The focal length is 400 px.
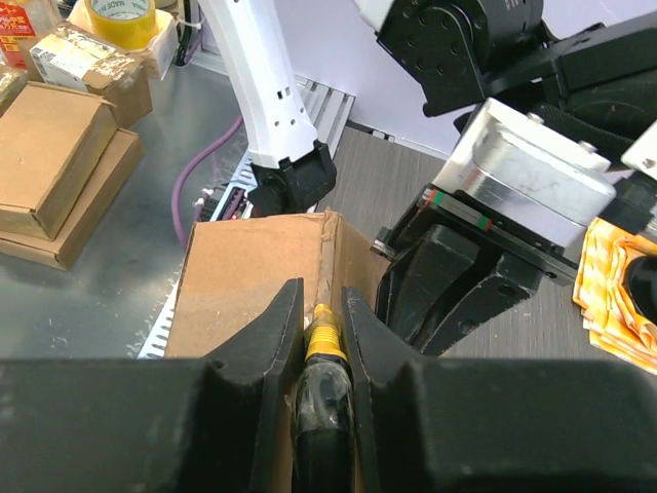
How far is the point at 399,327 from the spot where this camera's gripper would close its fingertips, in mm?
77

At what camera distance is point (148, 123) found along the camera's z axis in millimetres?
595

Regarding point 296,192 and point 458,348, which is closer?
point 296,192

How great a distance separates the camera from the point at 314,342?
0.337 ft

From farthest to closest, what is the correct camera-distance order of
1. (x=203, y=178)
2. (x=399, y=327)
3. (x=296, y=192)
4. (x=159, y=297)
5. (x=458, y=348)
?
(x=203, y=178), (x=458, y=348), (x=159, y=297), (x=296, y=192), (x=399, y=327)

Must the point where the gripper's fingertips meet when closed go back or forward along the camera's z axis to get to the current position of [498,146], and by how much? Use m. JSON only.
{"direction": "back", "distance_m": 0.028}

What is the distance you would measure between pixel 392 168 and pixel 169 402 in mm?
646

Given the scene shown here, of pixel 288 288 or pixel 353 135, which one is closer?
pixel 288 288

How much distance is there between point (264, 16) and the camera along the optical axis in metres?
0.349

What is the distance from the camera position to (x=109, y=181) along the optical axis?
0.503m

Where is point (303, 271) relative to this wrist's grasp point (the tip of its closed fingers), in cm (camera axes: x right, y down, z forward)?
(-1.1, -0.5, 5.6)

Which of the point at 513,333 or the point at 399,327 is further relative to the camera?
the point at 513,333

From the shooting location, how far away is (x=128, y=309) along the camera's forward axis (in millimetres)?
457

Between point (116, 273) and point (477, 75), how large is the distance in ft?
1.450

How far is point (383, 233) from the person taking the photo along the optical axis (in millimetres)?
252

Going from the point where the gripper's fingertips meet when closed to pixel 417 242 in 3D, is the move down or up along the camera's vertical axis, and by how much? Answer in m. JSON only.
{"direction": "up", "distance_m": 0.020}

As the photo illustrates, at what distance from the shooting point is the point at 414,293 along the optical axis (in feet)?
0.653

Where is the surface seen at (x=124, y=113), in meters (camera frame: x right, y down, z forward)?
(-0.278, -0.179, 0.539)

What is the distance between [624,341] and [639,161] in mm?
558

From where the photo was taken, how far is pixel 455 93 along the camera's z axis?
21.7 centimetres

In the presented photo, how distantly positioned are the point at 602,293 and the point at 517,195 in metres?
0.588

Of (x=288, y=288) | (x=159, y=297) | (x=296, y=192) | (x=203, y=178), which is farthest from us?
(x=203, y=178)

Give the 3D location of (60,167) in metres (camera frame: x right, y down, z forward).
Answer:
(-0.293, -0.085, 0.432)

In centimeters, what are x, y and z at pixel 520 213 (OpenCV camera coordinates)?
(6.1, -1.0, 12.7)

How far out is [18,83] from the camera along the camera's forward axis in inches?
19.19

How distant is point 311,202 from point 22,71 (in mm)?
401

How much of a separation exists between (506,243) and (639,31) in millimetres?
103
